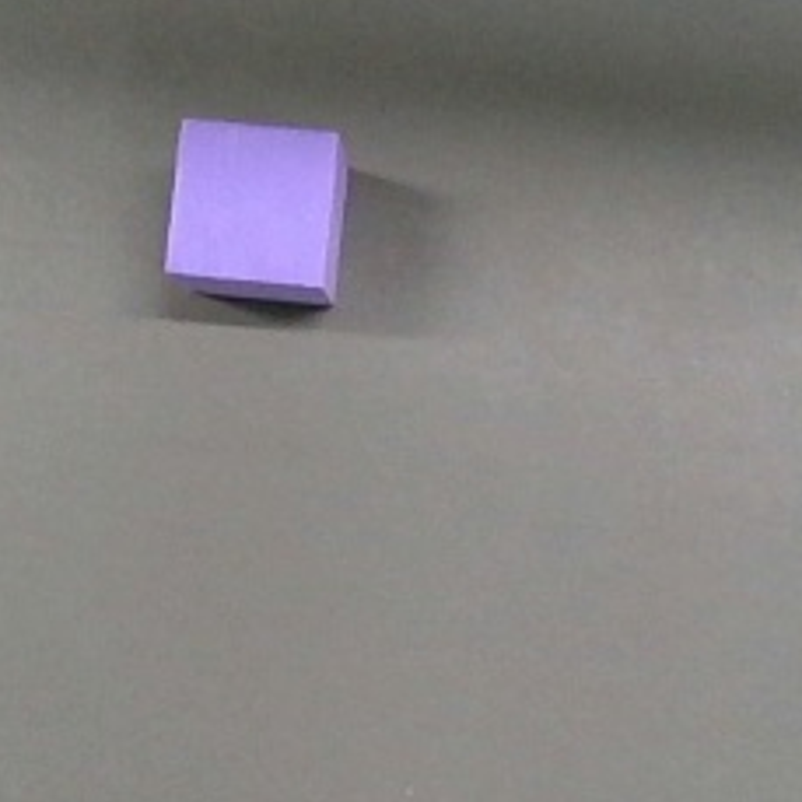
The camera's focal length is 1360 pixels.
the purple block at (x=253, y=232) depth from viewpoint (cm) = 52.2
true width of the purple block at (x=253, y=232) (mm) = 64
